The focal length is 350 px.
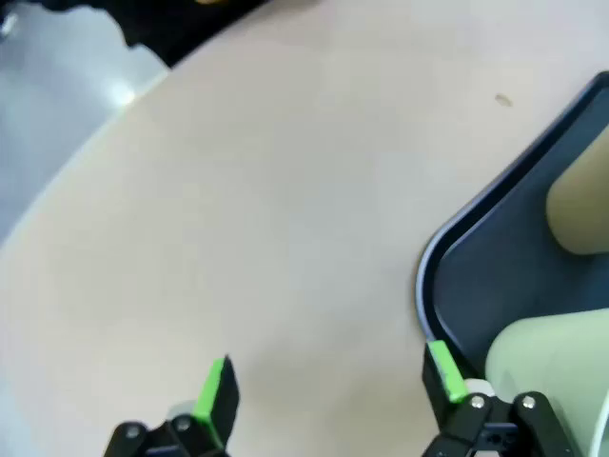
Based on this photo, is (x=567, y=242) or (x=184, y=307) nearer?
(x=567, y=242)

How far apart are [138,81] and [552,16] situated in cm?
160.8

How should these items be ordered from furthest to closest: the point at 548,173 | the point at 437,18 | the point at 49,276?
the point at 49,276, the point at 437,18, the point at 548,173

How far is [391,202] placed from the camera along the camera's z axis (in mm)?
244

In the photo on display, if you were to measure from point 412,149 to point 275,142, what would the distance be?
107 millimetres

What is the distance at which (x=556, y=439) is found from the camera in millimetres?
60

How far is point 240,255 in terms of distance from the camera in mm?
259

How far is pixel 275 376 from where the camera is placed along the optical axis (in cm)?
23.8

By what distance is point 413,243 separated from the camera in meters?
0.236

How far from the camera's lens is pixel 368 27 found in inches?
10.84

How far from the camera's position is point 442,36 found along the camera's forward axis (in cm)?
26.0

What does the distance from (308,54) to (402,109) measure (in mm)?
99

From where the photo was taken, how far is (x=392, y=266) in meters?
0.236

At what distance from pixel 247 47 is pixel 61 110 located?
162.3 cm

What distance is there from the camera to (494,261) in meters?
0.220

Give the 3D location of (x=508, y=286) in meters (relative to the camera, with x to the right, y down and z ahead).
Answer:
(0.145, 0.037, 0.215)

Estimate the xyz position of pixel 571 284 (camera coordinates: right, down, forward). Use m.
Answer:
(0.201, 0.037, 0.204)

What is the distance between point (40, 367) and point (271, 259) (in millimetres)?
297

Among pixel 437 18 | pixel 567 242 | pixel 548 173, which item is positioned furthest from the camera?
pixel 437 18

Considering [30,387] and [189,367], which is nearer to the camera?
[189,367]

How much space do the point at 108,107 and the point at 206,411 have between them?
171.9 centimetres

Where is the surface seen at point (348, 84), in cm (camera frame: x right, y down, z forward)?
(3.7, -12.4, 26.8)
